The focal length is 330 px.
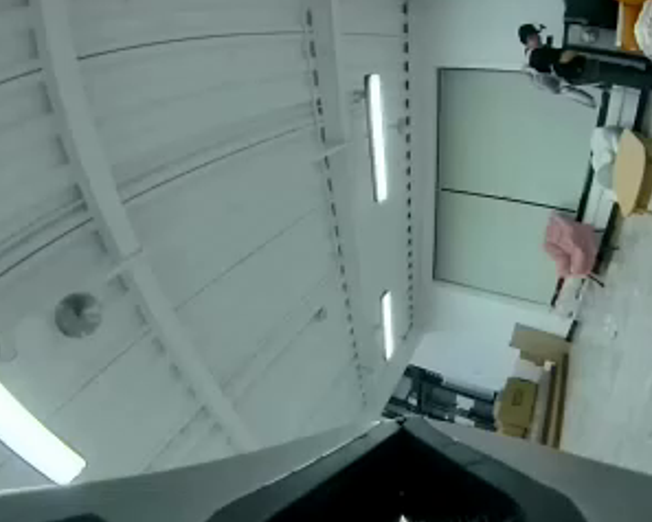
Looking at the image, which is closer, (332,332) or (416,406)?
(332,332)

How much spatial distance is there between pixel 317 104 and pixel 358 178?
1.021m

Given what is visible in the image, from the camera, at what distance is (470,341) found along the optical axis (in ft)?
19.045

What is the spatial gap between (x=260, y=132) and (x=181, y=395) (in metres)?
1.907

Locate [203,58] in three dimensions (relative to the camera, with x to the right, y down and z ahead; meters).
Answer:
(-0.770, -1.188, 1.802)

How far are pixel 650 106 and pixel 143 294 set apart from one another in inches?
183.58

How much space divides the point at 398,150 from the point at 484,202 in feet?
5.039

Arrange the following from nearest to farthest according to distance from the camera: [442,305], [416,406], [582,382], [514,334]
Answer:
[582,382] < [514,334] < [442,305] < [416,406]

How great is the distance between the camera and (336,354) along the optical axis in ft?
12.985

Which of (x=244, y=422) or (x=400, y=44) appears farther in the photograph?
(x=400, y=44)

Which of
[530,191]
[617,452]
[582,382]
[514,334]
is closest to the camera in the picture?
[617,452]

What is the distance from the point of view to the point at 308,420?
12.039ft

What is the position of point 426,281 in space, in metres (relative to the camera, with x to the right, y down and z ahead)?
(1.790, 0.379, 5.701)

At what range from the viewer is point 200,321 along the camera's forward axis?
2.256m

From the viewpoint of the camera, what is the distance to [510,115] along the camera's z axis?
3.630m

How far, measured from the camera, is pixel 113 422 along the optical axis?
1.789m

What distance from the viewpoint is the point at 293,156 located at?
2.651m

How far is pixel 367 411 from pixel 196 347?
3619 mm

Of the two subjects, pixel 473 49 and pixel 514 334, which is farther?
pixel 514 334

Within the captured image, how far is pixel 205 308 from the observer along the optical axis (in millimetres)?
2273

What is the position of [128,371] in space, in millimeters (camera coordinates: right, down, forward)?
(-1190, 641, 1851)

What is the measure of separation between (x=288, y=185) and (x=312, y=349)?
175.4 centimetres

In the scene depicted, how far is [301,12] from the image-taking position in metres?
2.274
